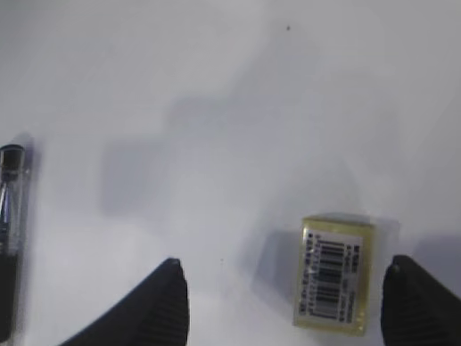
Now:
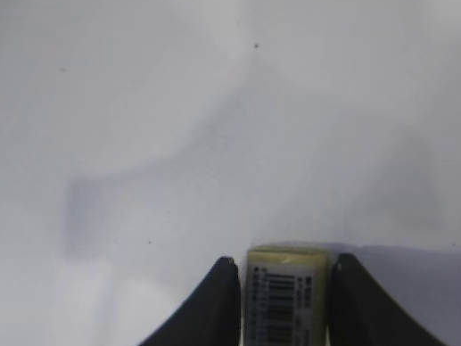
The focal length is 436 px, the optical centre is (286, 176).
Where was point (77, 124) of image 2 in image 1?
[141, 112]
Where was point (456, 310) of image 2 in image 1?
out of view
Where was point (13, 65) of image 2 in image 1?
[84, 59]
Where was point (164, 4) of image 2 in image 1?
[221, 6]
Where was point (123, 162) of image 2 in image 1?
[182, 146]
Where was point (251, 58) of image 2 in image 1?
[299, 54]
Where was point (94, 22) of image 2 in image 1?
[158, 21]
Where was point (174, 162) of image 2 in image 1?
[228, 147]
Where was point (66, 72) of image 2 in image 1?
[132, 66]
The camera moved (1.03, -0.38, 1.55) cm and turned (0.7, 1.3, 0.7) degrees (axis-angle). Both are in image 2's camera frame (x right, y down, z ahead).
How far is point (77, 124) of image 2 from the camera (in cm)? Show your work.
Same point in image 1: (141, 112)
Lens distortion: small
Without the rotation = (141, 112) rotated by (-0.7, -1.3, -0.7) degrees = (129, 119)
Disparity in x = 129 - 77 = 52 px
Pixels from centre = 129 - 286 = -157 px
Depth = (focal length * move right - pixels from centre * move ahead) / disparity = (436 * 1.03 - (-157) * 1.55) / 52 = (449.08 - (-243.35)) / 52 = 692.43 / 52 = 13.3 cm
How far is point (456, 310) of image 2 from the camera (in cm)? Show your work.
Same point in image 1: out of view, so can't triangulate
Depth: about 11.5 cm
